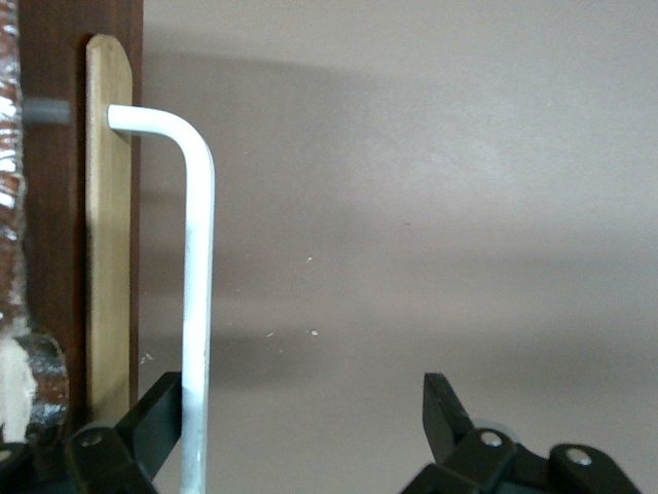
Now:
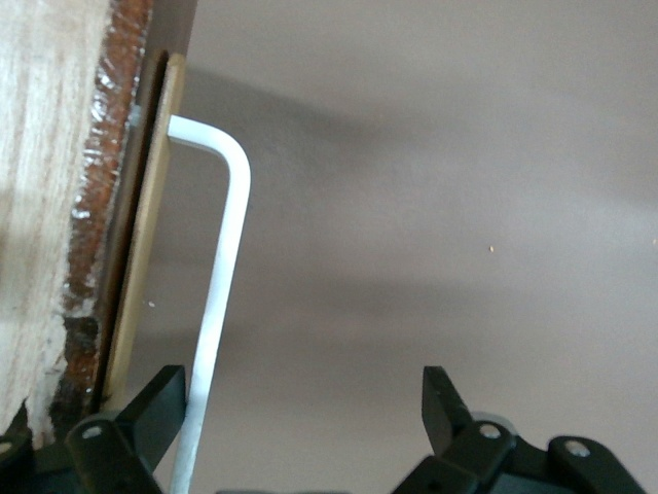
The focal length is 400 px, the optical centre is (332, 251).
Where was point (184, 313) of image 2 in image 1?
[344, 331]
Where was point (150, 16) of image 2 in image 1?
moved
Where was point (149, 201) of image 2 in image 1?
moved
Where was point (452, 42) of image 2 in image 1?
out of view
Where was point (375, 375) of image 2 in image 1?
[550, 388]
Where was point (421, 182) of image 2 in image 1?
[595, 163]
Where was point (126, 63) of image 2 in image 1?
moved
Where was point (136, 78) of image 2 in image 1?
moved
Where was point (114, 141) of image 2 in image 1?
moved
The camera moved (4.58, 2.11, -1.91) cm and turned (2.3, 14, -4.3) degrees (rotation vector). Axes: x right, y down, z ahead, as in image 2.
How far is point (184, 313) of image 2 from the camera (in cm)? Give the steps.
Same point in image 1: (344, 331)
Lens distortion: small
Corrected for the turn = (344, 331) rotated by (-2.3, -14, 4.3) degrees = (238, 347)
Parallax in x = 238 - 184 = 54 px
Pixels from centre = 238 - 332 = -94 px
Depth = (focal length * move right - pixels from centre * move ahead) / parallax = (400 * 4.58 - (-94) * (-1.91)) / 54 = (1832 - 179.54) / 54 = 1652.46 / 54 = 30.6 cm
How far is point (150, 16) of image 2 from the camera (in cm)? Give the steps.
Same point in image 1: it moved, so can't triangulate
Depth by eye: about 11.3 cm
